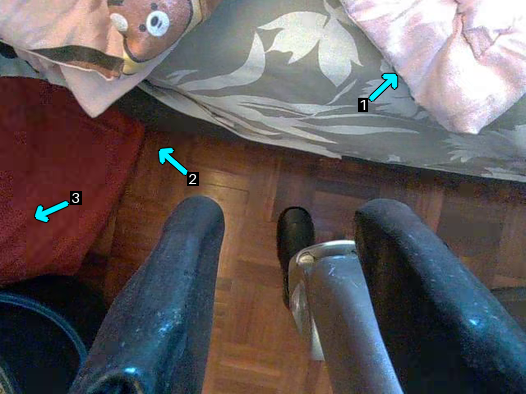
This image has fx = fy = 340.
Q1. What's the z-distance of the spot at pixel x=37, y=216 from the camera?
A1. roughly 447 mm

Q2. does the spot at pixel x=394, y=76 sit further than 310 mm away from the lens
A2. no

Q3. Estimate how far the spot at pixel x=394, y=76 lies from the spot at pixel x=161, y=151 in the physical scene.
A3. roughly 501 mm

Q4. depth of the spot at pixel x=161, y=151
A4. roughly 644 mm

